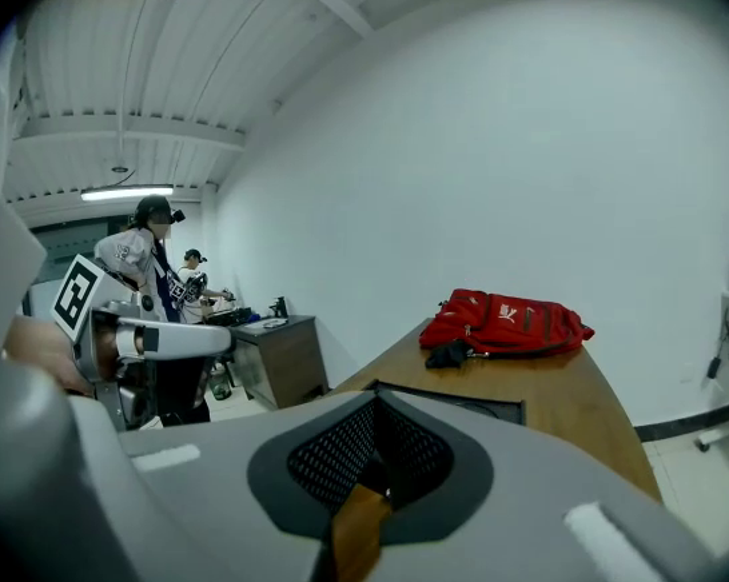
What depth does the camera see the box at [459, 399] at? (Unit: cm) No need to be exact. 24 centimeters
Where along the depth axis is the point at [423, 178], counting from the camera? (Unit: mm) 860 millimeters
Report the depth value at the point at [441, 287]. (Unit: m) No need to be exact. 0.91 meters
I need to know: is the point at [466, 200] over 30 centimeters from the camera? Yep
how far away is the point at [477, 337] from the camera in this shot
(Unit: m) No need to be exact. 0.50 meters
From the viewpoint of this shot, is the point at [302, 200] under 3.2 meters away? Yep
